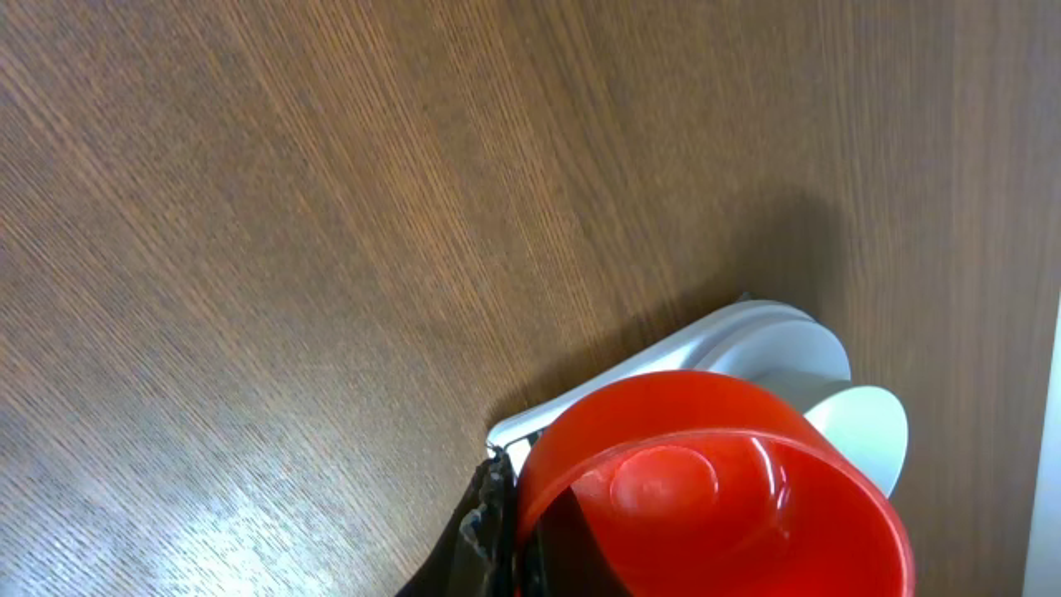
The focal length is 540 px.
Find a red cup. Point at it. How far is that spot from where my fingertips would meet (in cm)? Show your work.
Where the fingertips would meet: at (525, 490), depth: about 9.5 cm
Red cup: at (731, 508), depth: about 10.2 cm
Ahead = object depth - fingertip depth = 10.2 - 9.5 = 0.7 cm
Right of the fingertips: about 3.9 cm
Down from the fingertips: about 0.6 cm
Straight-line distance = sqrt(ahead^2 + right^2 + down^2) = sqrt(0.7^2 + 3.9^2 + 0.6^2) = 4.0 cm
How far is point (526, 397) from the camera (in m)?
0.29
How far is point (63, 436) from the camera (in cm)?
21.0
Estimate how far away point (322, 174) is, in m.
0.22
